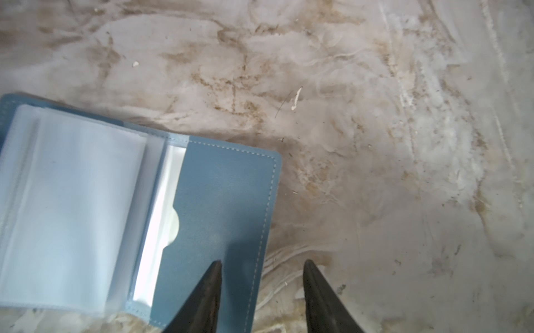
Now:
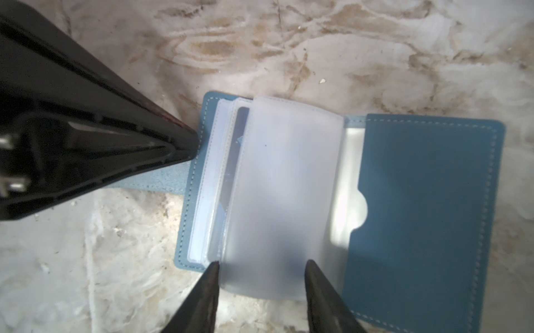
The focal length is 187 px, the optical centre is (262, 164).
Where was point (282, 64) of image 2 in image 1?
[84, 50]
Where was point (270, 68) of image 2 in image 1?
[70, 56]
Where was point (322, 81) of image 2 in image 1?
[135, 63]
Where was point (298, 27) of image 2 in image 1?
[94, 9]
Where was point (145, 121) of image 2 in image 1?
moved
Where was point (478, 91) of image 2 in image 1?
[280, 58]
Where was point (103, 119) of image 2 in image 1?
moved
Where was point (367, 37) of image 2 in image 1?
[174, 16]
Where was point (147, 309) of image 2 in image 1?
out of view
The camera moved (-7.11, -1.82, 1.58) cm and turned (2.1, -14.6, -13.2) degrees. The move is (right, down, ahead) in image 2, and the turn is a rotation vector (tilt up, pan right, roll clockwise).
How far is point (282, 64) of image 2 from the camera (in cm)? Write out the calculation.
In image 1: (84, 50)
Lens distortion: small, but non-square pixels can throw off triangulation
Estimated depth: about 12.0 cm
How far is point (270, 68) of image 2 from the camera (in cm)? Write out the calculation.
In image 1: (70, 56)
Lens distortion: small, but non-square pixels can throw off triangulation
Estimated depth: about 12.0 cm
